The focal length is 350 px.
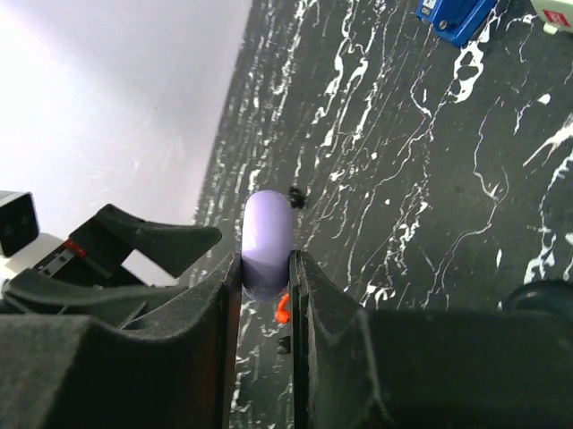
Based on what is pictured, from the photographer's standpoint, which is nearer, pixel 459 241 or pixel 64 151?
pixel 459 241

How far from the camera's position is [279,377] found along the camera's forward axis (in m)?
0.389

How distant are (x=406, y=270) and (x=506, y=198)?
0.285 feet

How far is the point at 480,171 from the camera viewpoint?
0.228 meters

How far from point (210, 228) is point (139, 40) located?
506 millimetres

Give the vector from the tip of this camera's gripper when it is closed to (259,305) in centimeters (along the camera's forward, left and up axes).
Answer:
(30.7, 2.8, -9.6)

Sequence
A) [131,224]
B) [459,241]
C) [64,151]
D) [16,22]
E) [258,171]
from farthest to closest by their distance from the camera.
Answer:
[64,151]
[16,22]
[258,171]
[131,224]
[459,241]

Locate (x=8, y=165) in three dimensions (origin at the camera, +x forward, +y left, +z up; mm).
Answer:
(638, 511, 95)

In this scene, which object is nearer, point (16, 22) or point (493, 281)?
point (493, 281)

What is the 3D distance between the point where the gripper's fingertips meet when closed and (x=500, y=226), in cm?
15.0

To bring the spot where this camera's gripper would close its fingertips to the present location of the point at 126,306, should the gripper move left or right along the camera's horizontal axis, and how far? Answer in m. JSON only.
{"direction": "left", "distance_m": 0.104}

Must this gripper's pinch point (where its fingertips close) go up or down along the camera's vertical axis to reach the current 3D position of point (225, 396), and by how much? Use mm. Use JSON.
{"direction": "down", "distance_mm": 32}

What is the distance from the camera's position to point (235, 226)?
57.4 cm

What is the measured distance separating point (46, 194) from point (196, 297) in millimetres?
742

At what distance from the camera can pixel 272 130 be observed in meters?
0.509

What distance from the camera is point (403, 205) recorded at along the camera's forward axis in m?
0.278

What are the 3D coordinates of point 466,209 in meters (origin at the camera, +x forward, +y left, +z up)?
(0.231, -0.119, 0.005)

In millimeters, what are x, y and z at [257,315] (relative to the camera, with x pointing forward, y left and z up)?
(456, 39, -127)

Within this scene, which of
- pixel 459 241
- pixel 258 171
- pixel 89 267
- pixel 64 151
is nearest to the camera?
pixel 459 241

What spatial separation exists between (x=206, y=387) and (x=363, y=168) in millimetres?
281

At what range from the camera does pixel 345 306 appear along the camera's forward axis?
0.281 feet

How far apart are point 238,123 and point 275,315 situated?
36.9 cm

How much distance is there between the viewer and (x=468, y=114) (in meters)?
0.242

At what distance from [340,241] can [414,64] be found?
0.167m

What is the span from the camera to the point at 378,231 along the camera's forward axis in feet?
0.978

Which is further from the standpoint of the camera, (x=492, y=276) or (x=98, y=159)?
(x=98, y=159)

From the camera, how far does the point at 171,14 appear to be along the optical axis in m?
0.655
